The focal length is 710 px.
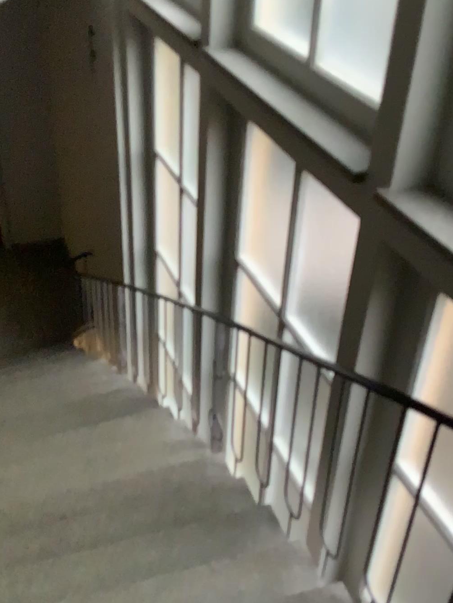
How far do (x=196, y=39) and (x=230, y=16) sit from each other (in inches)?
17.2

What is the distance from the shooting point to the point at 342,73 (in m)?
2.66

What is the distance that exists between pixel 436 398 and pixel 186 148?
266 cm

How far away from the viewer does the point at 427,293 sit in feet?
7.98

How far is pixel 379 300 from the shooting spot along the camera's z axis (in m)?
2.53

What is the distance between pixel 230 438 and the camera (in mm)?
3669

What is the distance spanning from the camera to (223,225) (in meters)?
4.08

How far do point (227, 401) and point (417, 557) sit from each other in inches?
51.5

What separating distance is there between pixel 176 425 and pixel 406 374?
2.13 metres

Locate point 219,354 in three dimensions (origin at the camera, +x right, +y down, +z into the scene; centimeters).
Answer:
(-3, 29, 385)

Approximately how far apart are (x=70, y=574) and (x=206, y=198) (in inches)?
89.5

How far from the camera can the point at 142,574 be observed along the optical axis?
2.70 meters

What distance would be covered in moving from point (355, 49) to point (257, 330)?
173 centimetres

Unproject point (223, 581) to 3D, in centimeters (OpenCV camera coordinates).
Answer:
(-1, 102, 262)

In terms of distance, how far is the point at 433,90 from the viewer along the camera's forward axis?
2130 mm

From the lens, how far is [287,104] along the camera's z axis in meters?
2.90

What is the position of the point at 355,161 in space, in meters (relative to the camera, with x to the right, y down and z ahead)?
(0.45, -0.49, 2.49)

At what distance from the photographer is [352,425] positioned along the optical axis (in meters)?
2.66
